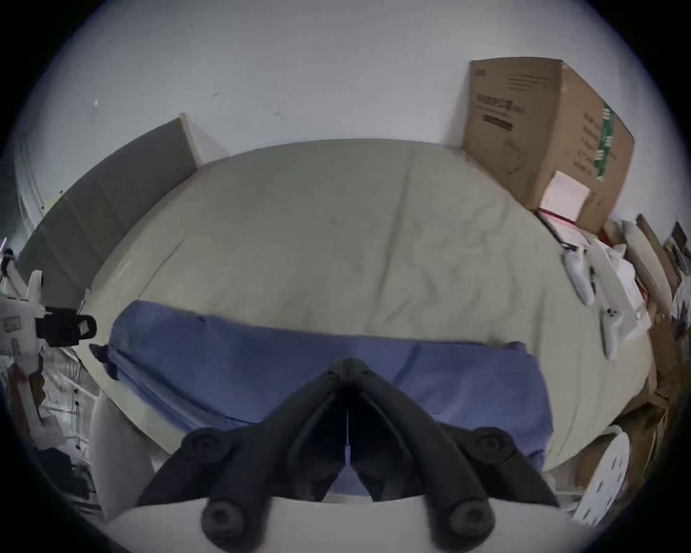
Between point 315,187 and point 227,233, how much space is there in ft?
0.78

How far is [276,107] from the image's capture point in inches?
28.94

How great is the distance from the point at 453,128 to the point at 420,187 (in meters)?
0.67

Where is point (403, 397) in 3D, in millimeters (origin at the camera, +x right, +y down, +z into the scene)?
(23, 48, 70)

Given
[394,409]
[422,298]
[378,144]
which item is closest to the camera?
[394,409]

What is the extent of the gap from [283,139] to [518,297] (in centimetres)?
113.5

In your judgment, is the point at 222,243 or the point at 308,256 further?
the point at 222,243

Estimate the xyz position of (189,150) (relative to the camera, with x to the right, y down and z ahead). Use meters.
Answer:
(-0.905, -0.732, 0.801)

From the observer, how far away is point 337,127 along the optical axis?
82.2 cm

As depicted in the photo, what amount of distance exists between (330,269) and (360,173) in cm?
36.0

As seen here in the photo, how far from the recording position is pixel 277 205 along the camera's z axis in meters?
0.43

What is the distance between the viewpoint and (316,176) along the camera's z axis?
526 mm

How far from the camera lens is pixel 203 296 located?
0.28 metres

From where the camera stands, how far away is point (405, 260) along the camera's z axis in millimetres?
300

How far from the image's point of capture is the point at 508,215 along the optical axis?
1.275 ft

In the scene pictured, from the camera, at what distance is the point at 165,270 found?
1.070 feet

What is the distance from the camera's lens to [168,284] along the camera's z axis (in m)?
0.30

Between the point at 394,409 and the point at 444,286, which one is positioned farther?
the point at 444,286

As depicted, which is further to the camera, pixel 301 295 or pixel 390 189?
pixel 390 189

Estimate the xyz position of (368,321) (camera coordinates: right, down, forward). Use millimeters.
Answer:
(27, 53, 241)

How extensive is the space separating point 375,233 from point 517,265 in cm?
27.5

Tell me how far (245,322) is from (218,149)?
3.883 ft

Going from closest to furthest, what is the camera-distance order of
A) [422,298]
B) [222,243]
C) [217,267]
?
[422,298] → [217,267] → [222,243]
